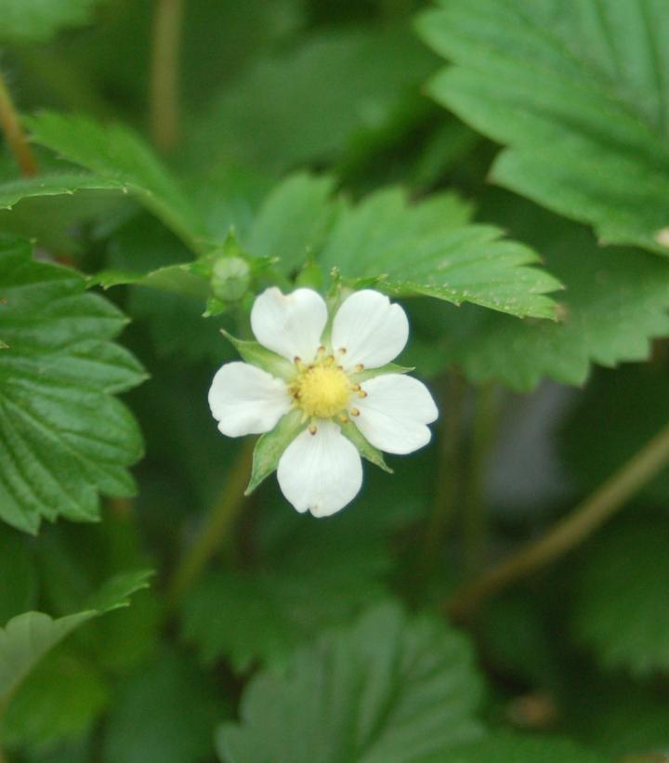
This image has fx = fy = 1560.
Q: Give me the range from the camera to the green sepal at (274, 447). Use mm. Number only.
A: 108
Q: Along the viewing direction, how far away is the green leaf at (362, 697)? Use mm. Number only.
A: 128
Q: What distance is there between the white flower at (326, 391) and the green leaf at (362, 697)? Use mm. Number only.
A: 32
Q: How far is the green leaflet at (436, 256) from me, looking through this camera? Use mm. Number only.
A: 117
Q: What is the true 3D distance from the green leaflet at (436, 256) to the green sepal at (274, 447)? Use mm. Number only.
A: 20
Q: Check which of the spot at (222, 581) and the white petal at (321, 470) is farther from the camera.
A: spot at (222, 581)
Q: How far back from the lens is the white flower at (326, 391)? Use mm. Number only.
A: 108
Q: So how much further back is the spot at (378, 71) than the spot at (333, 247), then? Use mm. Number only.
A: 37
